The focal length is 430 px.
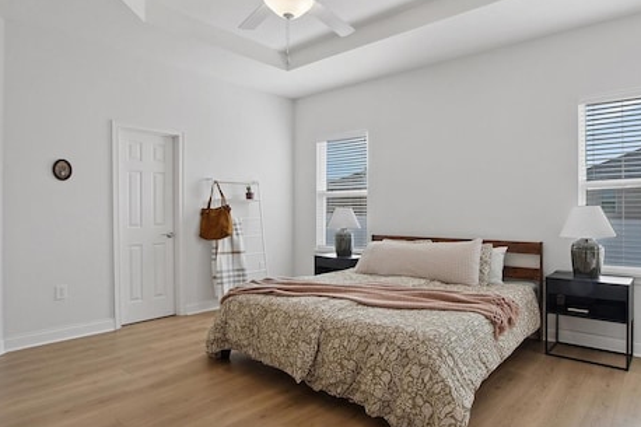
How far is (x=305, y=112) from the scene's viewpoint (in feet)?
19.5

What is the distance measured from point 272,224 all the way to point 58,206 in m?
2.43

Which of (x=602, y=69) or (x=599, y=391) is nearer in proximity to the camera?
(x=599, y=391)

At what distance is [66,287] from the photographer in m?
4.23

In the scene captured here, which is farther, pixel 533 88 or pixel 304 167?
pixel 304 167

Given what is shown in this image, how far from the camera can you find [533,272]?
367 centimetres

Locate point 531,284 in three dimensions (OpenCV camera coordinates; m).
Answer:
(1.83, 0.62, 3.56)

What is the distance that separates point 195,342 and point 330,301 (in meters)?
1.64

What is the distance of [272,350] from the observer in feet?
9.94

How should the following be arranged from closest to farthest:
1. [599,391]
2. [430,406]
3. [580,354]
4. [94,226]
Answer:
[430,406] < [599,391] < [580,354] < [94,226]

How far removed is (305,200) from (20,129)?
10.4 ft

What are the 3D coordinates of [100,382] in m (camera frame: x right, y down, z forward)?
(-1.49, 1.16, 3.16)

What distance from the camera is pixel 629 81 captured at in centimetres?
319

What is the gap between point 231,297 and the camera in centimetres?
347

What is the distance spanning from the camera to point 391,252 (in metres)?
4.07

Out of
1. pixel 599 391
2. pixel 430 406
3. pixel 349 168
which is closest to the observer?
pixel 430 406

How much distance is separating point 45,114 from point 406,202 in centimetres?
355

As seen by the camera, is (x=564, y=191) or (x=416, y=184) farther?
(x=416, y=184)

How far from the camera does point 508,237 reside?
3.90 metres

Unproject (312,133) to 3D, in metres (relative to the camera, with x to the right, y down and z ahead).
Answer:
(-0.08, -1.09, 5.84)

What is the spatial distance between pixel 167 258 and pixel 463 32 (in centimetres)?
386

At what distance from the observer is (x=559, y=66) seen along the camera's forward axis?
356 centimetres

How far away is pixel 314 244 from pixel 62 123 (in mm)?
3094
